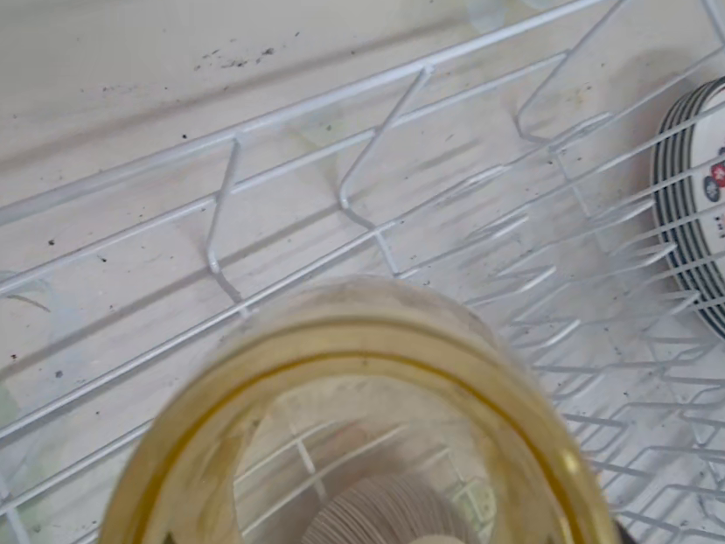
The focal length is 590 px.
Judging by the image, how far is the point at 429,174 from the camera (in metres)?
0.36

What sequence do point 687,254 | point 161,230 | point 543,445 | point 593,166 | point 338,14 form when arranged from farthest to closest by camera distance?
point 593,166 > point 687,254 > point 338,14 > point 161,230 > point 543,445

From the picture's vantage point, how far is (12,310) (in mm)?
261

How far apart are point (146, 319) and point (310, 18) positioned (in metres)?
0.19

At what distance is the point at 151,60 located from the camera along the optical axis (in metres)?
0.30

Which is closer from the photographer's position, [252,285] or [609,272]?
[252,285]

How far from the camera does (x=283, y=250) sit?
31.5 centimetres

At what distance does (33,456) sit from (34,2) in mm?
201

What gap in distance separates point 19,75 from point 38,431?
0.506 feet

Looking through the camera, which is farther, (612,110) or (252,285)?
(612,110)

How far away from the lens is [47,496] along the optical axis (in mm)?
256

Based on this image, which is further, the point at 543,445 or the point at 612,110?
the point at 612,110

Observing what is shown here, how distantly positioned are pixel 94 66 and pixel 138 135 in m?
0.04

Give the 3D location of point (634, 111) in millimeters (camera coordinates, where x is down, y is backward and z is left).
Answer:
(-117, -446, -209)

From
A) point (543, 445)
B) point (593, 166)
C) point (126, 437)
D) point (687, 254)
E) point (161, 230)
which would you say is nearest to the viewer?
point (543, 445)

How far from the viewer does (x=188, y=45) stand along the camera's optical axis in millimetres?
312

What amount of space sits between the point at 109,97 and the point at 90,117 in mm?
14

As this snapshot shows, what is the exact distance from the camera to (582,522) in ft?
0.25

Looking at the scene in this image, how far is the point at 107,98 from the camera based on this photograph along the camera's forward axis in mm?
291

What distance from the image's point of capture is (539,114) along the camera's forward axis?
406 mm

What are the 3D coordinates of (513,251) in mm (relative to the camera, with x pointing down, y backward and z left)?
(-14, -377, -96)

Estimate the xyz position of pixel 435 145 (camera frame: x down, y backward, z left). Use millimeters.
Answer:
(-76, -366, -46)

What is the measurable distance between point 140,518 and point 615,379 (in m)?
0.37
